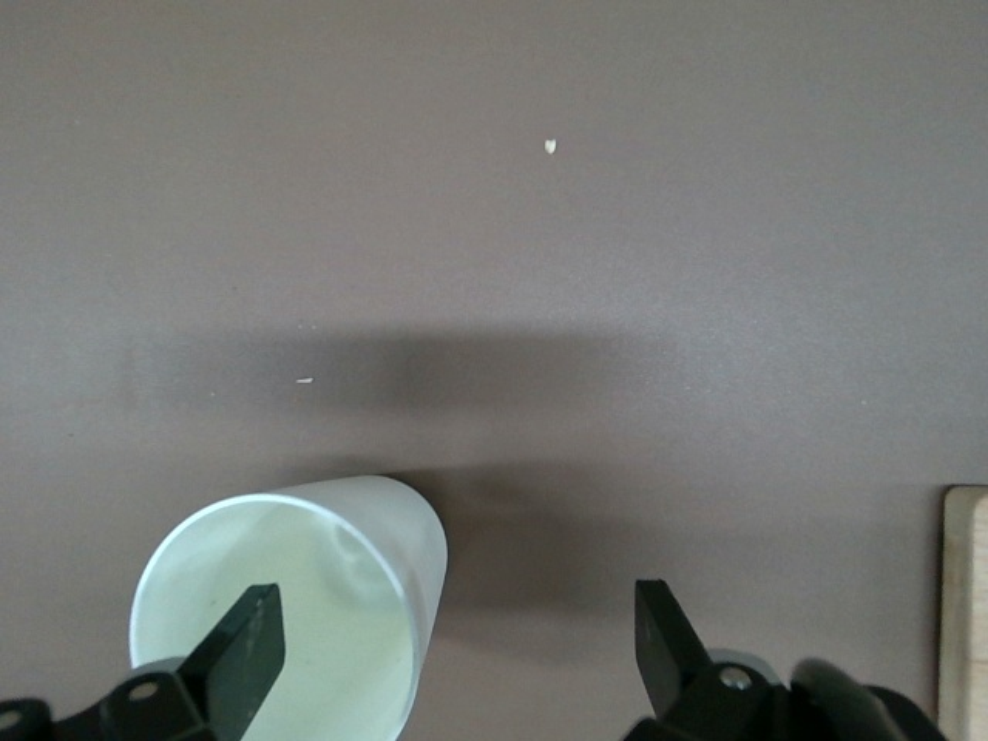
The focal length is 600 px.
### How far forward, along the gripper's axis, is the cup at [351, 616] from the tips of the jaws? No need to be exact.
Estimated 5 cm.

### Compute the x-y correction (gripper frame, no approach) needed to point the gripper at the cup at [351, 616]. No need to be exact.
You'd move 4 cm left and 4 cm down.

